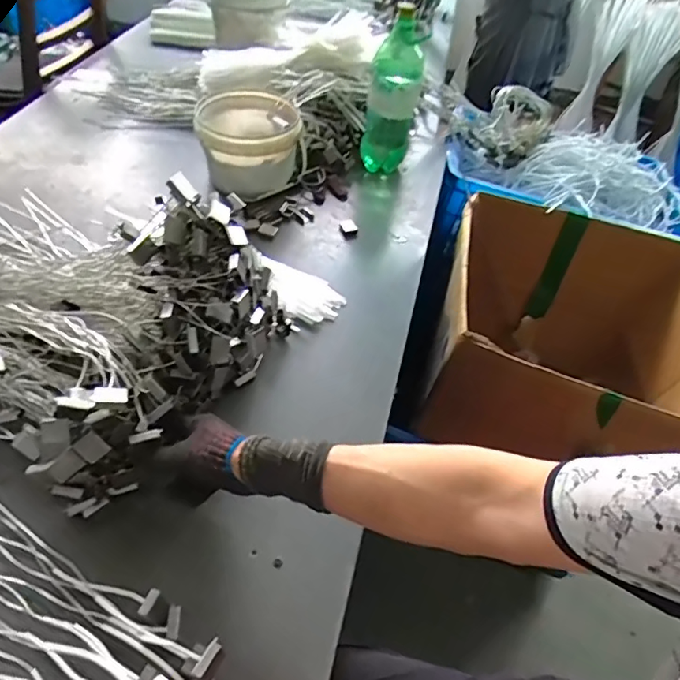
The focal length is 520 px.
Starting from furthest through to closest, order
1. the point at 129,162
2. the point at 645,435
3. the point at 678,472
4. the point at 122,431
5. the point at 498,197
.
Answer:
the point at 129,162
the point at 498,197
the point at 645,435
the point at 122,431
the point at 678,472

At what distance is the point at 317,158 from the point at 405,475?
945 mm

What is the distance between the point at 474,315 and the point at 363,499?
3.183ft

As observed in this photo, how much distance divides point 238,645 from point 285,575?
8.4 cm

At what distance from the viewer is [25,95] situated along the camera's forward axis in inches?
61.21

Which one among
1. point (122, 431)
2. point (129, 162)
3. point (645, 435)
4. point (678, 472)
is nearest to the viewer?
point (678, 472)

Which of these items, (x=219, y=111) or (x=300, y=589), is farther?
(x=219, y=111)

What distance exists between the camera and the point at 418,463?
448 mm

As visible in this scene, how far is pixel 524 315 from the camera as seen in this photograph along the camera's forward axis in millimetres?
1311

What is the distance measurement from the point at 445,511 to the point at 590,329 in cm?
102.8

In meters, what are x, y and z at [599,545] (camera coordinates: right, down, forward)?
(0.167, 0.132, 0.334)

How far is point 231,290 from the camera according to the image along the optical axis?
664mm

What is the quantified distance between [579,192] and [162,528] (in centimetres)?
126.2

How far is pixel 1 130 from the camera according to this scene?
4.280 ft

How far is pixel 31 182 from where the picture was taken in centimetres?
111.7

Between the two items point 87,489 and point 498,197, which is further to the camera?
point 498,197

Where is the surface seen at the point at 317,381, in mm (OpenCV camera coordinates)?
(-35, 65, 819)

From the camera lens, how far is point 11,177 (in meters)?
1.13

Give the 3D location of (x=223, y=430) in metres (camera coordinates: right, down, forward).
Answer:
(-0.125, 0.097, 0.558)

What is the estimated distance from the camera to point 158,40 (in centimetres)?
186.8

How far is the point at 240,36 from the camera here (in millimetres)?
1496

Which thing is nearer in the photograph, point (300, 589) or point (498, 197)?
point (300, 589)

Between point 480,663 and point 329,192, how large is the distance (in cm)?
126.1
